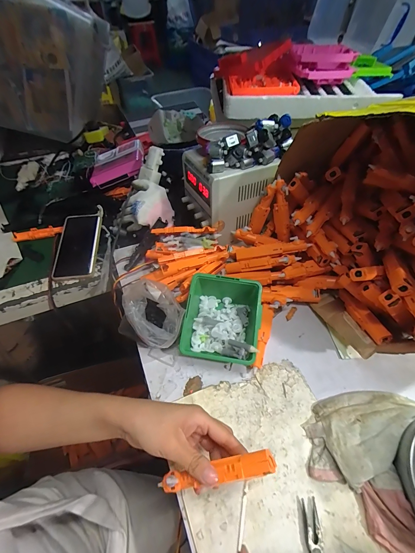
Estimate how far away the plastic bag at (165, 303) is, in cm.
41.1
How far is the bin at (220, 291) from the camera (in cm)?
41.4
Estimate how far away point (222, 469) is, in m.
0.260
